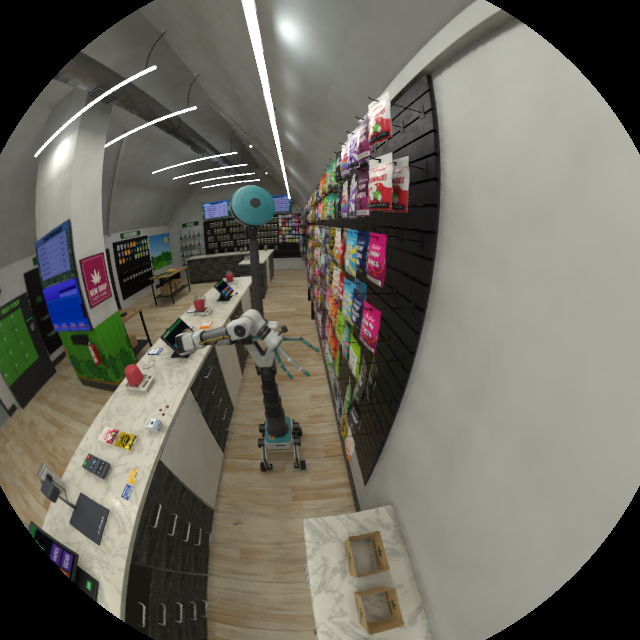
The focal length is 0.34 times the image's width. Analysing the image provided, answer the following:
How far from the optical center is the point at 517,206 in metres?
0.23

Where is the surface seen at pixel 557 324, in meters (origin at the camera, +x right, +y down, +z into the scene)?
(0.364, 0.007, 0.188)

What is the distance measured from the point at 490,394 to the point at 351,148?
89.5cm

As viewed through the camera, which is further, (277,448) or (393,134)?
(277,448)

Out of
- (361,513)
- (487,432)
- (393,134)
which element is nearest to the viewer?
(487,432)

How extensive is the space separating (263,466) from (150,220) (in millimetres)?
9116

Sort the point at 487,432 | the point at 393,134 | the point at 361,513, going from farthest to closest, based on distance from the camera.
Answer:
the point at 361,513, the point at 393,134, the point at 487,432

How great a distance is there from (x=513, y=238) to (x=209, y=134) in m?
6.93

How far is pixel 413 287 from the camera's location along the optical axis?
0.63 meters

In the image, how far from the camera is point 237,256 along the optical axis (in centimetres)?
739.4

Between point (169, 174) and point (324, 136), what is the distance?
7298 mm

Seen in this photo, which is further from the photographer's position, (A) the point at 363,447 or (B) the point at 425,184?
(A) the point at 363,447

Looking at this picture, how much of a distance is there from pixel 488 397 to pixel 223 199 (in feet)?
33.53

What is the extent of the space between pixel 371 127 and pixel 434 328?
23.69 inches

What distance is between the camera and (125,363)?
236.3 centimetres

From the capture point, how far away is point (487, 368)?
1.155 ft

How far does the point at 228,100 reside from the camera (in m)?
1.84

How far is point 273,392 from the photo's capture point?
1.45m

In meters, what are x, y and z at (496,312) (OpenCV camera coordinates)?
(0.348, -0.015, 0.329)

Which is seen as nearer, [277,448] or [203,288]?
[277,448]

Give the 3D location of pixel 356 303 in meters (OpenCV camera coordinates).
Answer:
(0.131, -0.059, 0.770)

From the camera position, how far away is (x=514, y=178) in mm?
217

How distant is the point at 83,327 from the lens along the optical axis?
65.22 inches
